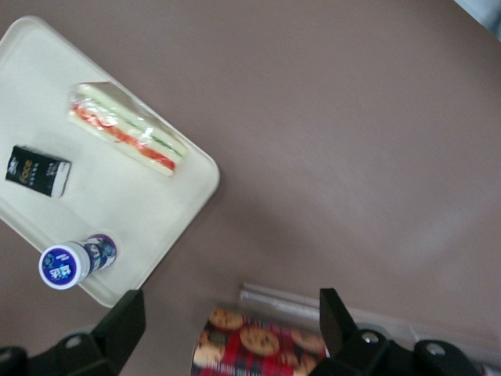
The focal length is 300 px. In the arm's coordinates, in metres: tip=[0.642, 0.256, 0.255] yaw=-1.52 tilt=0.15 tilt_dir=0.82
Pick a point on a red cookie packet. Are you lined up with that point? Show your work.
Red cookie packet: at (258, 345)
Spot straight below the gripper: (268, 222)
Error right in the picture ≈ -0.008 m
Error up in the picture ≈ -0.127 m
Picture right, in the arm's axes = (cos(yaw), sin(yaw)) = (cos(-1.52), sin(-1.52)) = (0.051, -0.999)
Picture up, in the arm's axes = (-sin(yaw), cos(yaw)) = (0.999, 0.051)
Move = error right × picture right + error up × picture up = -0.008 × (0.051, -0.999) + (-0.127) × (0.999, 0.051) = (-0.127, 0.002) m
Target = tip + move = (0.642, 0.256) + (-0.127, 0.002) = (0.515, 0.258) m
Distance to move = √((-0.127)² + 0.002²) = 0.127 m
Lined up (within 0.02 m)? 0.127 ≥ 0.02, so no
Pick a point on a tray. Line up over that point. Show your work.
Tray: at (168, 215)
Spot straight below the gripper: (268, 222)
Error right in the picture ≈ -0.142 m
Error up in the picture ≈ 0.012 m
Picture right, in the arm's axes = (cos(yaw), sin(yaw)) = (cos(-1.52), sin(-1.52)) = (0.051, -0.999)
Picture up, in the arm's axes = (-sin(yaw), cos(yaw)) = (0.999, 0.051)
Move = error right × picture right + error up × picture up = -0.142 × (0.051, -0.999) + 0.012 × (0.999, 0.051) = (0.005, 0.142) m
Target = tip + move = (0.642, 0.256) + (0.005, 0.142) = (0.647, 0.398) m
Distance to move = √(0.005² + 0.142²) = 0.142 m
Already lined up (within 0.02 m)? 0.142 ≥ 0.02, so no
